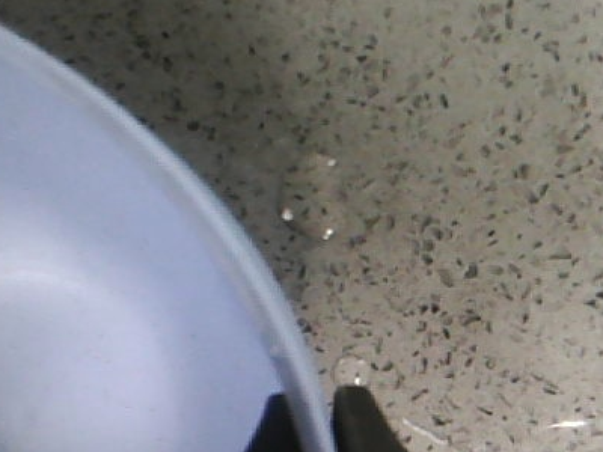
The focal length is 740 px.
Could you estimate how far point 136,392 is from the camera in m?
0.15

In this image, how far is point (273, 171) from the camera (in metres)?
0.16

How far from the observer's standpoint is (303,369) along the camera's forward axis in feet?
0.33

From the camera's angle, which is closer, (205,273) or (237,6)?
(205,273)

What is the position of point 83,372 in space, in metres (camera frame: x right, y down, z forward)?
(-0.043, 0.029, 0.148)

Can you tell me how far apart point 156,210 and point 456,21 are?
81 millimetres

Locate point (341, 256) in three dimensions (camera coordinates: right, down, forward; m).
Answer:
(0.009, 0.007, 0.163)

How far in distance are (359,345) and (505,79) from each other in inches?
2.63

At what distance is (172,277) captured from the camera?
0.14m

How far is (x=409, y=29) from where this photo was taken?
0.536 feet

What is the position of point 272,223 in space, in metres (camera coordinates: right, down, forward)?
(-0.007, 0.000, 0.164)

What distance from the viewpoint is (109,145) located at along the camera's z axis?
0.396 feet

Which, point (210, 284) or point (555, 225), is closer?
point (210, 284)

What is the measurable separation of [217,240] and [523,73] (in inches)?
3.29

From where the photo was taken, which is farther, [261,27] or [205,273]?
[261,27]

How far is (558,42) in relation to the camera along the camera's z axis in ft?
0.53

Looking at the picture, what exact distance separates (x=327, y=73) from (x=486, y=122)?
36 millimetres

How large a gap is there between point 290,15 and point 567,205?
74 millimetres

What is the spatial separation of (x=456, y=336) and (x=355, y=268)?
0.03 m

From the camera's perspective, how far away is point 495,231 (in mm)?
161

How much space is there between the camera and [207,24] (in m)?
0.17
